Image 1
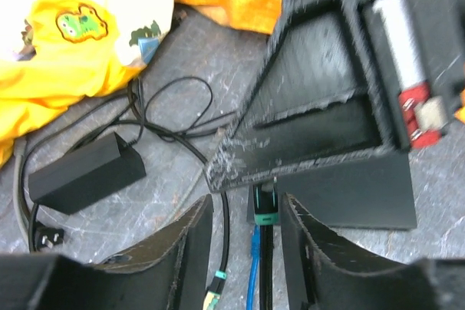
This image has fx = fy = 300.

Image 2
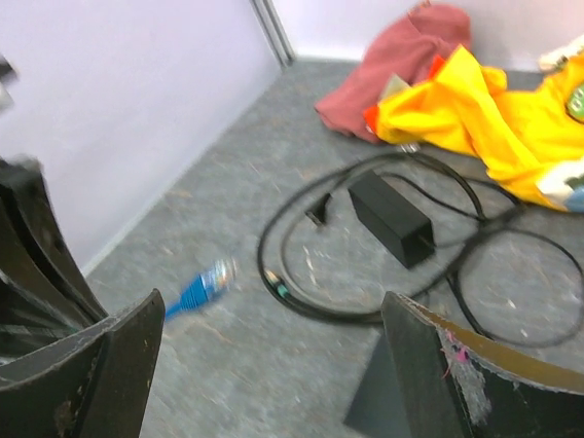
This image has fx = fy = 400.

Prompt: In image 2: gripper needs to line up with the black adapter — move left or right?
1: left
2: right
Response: 2

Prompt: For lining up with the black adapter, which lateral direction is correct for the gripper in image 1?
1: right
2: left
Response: 2

